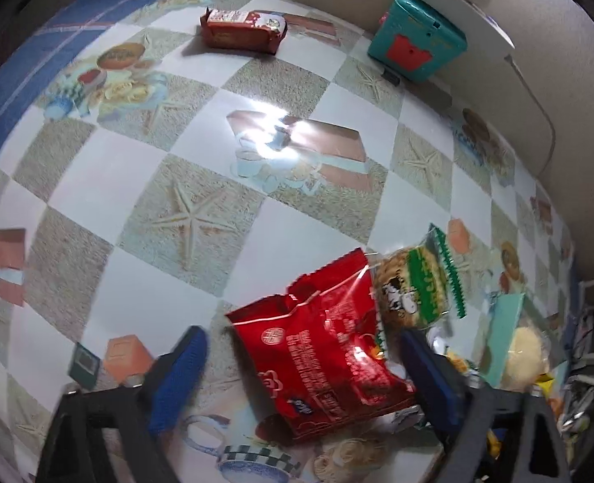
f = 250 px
the red packet at (327, 356) distance from viewpoint (inches):
3.6
farther from viewpoint the surface at (449, 402) vs the surface at (439, 273):
surface at (439, 273)
estimated depth of the surface at (492, 302) (inches):
6.9
distance to the surface at (449, 175) minus distance to the surface at (315, 297) (inches):
3.3
